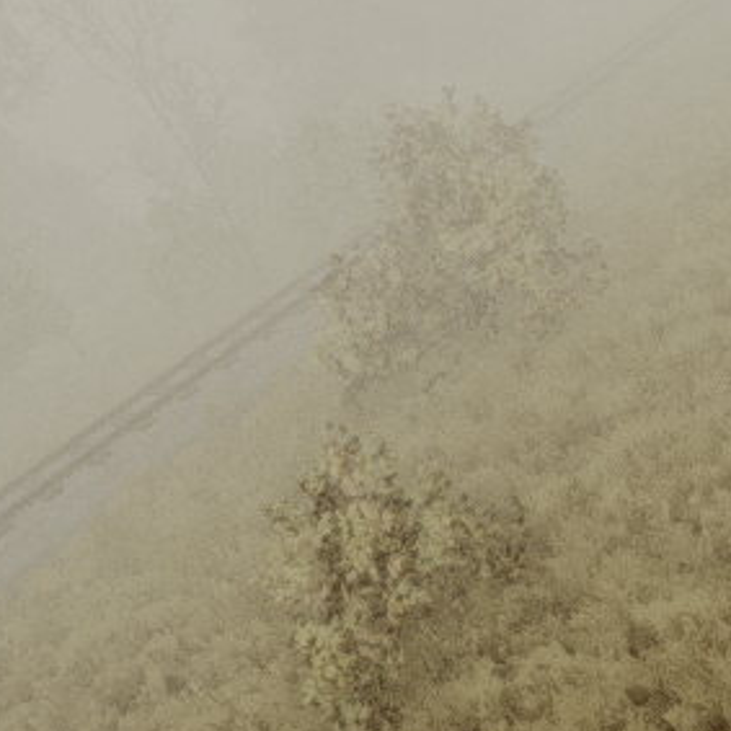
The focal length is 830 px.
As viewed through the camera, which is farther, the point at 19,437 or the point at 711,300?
the point at 19,437

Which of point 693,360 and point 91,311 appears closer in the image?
point 693,360

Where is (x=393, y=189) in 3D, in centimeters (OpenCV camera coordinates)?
(55, -307, 1463)

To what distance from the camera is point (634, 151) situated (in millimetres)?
17412

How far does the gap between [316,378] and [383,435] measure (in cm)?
290

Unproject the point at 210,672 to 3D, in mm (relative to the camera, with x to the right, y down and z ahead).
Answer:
(-1644, 3330, 8951)

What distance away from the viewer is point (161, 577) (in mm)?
10999

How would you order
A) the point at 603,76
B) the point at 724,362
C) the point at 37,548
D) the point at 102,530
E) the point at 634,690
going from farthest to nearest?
1. the point at 603,76
2. the point at 37,548
3. the point at 102,530
4. the point at 724,362
5. the point at 634,690

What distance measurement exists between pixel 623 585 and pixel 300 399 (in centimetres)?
797

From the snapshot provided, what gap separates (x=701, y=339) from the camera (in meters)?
9.11

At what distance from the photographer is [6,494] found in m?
16.7

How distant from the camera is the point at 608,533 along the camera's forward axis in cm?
749

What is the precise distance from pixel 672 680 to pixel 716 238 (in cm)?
820

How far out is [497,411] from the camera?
31.6 feet

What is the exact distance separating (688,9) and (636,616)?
27.3 metres

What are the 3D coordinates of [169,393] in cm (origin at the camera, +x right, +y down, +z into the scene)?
(-386, 59, 1680)

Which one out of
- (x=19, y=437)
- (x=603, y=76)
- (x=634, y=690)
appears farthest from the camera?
(x=603, y=76)

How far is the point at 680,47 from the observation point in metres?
21.6

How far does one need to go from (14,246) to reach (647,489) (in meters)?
23.3

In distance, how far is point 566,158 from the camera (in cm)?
1981

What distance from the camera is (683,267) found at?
1118 centimetres

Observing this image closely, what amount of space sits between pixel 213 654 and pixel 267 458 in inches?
167

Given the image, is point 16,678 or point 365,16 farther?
point 365,16
